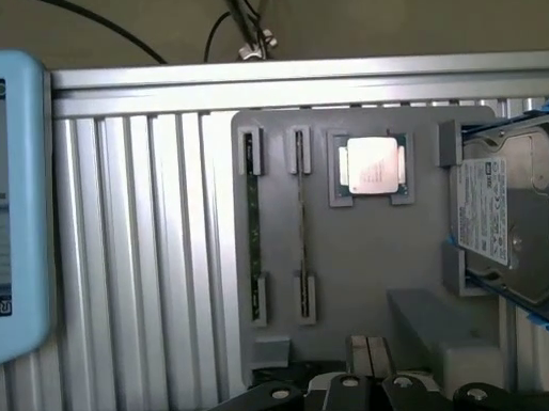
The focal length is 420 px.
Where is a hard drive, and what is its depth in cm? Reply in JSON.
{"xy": [528, 225], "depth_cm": 21.4}
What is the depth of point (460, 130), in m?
0.295
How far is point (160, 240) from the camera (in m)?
0.330
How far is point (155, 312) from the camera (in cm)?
33.0
